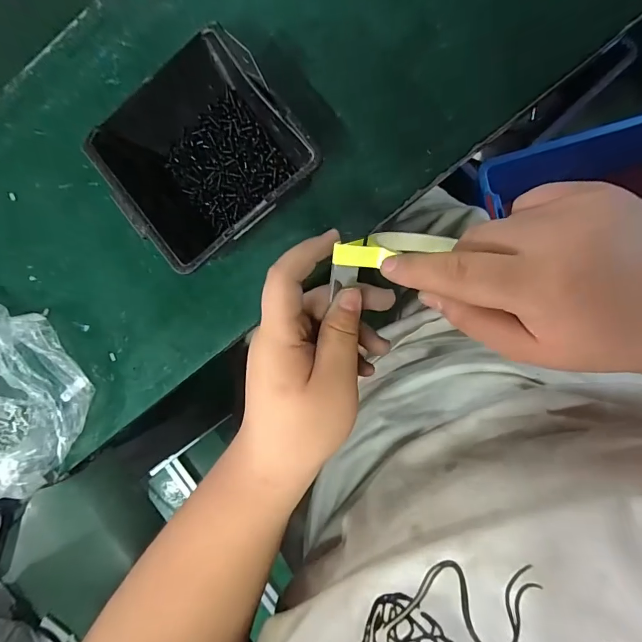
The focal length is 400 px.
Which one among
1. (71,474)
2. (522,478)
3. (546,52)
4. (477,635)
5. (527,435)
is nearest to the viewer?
(477,635)

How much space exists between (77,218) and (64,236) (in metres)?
0.019

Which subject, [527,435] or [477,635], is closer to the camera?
[477,635]

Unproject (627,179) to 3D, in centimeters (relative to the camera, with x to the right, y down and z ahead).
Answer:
(80.5, -37.0, 105.2)

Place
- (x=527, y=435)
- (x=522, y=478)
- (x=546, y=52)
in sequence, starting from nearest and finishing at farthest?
(x=522, y=478)
(x=527, y=435)
(x=546, y=52)

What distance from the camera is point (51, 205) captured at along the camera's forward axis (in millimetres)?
334

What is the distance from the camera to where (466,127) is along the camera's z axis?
0.295 metres

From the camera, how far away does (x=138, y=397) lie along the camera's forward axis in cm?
32.7

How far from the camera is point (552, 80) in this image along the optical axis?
287 millimetres

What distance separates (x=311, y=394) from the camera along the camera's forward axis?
21.3 centimetres

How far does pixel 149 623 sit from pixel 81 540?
137 millimetres

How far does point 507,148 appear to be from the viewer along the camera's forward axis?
1.009 metres

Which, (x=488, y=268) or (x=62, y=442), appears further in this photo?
(x=62, y=442)

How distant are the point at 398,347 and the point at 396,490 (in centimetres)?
17.4

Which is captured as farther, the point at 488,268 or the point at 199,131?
the point at 199,131

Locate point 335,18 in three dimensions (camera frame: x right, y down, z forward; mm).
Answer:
(11, -230, 306)

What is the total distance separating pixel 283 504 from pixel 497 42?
1.157 ft

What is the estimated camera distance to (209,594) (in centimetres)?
23.0

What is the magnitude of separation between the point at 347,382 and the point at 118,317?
21.3 centimetres

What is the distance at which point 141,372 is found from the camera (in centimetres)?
32.4

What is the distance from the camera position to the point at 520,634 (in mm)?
162

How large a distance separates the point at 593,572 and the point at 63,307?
0.387 metres

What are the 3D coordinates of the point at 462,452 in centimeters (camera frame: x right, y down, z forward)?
(9.1, 8.4, 25.5)
